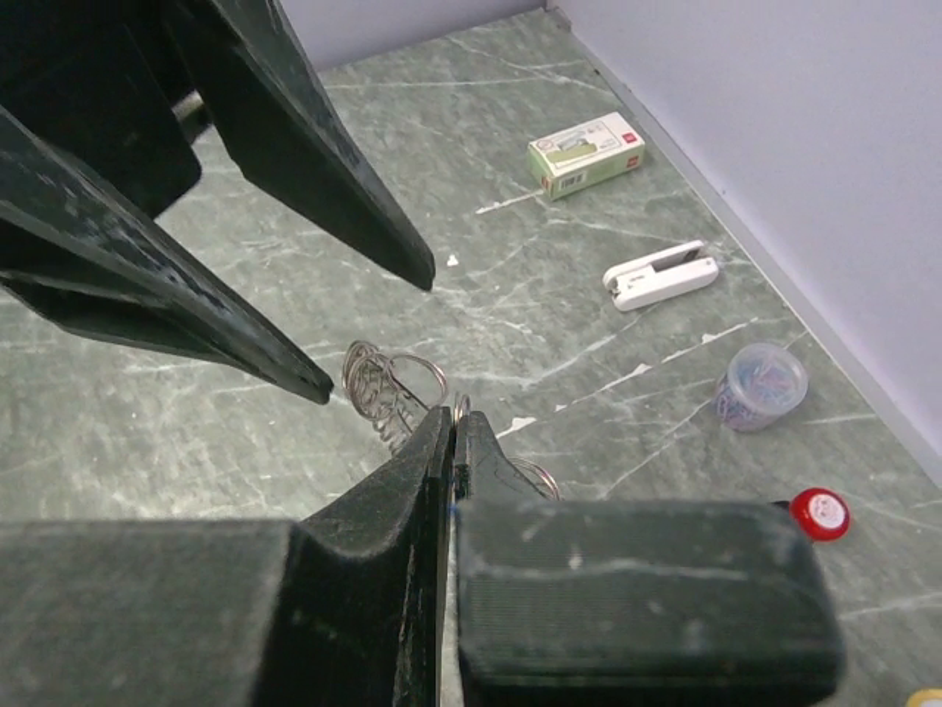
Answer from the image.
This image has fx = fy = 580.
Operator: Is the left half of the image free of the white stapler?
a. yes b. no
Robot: a. yes
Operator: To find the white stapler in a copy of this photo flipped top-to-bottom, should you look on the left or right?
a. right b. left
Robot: a. right
